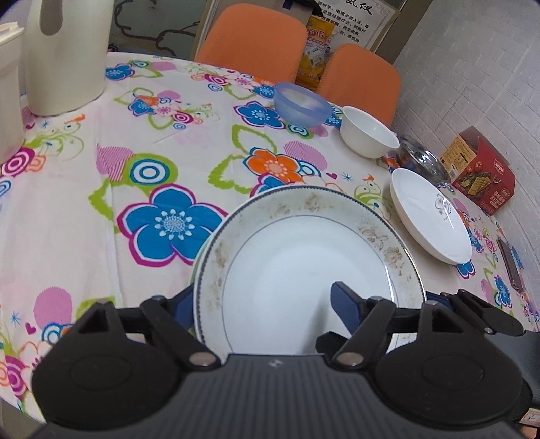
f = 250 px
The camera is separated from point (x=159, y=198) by 19.8 cm.
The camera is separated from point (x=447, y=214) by 36.5 cm.
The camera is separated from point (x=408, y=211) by 34.7 cm.
